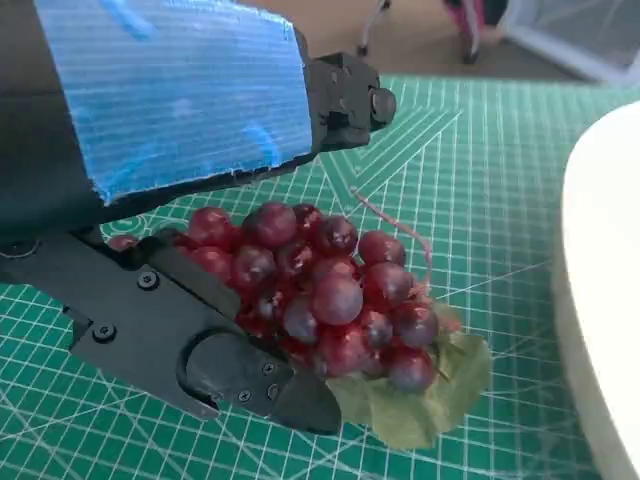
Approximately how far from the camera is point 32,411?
17.8 cm

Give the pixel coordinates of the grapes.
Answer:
[330, 300]

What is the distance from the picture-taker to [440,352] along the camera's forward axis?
0.155 meters

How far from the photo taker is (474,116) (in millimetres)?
283

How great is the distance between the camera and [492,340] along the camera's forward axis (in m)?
0.176

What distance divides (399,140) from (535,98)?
115 millimetres

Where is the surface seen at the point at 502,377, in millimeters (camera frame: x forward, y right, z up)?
(166, 78, -57)

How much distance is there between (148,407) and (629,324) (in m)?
0.217

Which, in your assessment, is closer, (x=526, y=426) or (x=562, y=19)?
(x=526, y=426)

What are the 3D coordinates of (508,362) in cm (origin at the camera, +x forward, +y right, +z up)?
(16.9, 8.3, -5.2)

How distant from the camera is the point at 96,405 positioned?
0.177 meters

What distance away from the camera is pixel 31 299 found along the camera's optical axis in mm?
217

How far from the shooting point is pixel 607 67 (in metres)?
1.782

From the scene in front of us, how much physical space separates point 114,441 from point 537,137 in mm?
300

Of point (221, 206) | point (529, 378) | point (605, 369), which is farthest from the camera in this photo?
point (221, 206)

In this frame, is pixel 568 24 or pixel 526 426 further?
pixel 568 24

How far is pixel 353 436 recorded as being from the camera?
0.524 ft

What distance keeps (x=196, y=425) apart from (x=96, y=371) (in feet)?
0.197
